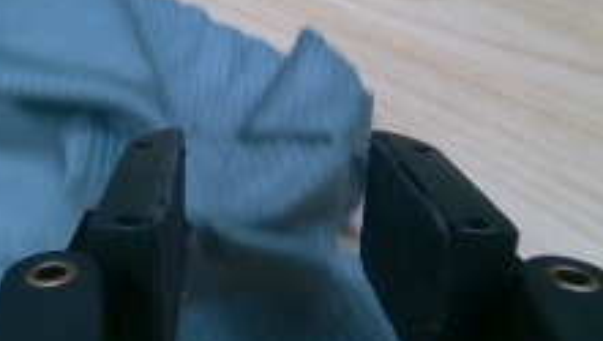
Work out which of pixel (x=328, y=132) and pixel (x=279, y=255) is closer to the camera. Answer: Pixel (x=279, y=255).
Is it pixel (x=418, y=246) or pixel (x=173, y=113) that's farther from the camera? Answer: Pixel (x=173, y=113).
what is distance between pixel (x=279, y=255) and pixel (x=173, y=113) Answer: 64 mm.
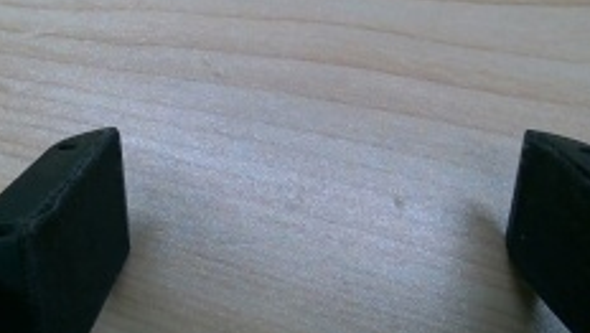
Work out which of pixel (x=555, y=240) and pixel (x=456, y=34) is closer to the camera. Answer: Pixel (x=555, y=240).
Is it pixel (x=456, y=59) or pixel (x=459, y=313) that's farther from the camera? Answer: Pixel (x=456, y=59).
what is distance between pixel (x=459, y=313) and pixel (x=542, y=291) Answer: 15 mm.
